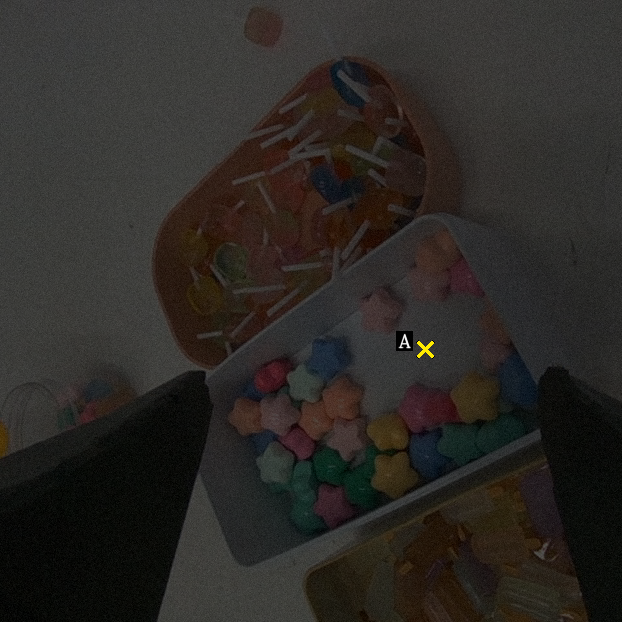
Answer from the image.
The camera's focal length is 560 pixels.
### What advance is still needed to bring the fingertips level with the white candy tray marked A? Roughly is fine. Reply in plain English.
In the pointing direction, the distance still to close between the jaws and the white candy tray marked A is 9 cm.

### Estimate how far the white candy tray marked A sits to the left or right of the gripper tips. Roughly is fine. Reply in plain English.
The left-right offset of the white candy tray marked A with respect to the end effector is 3 cm right.

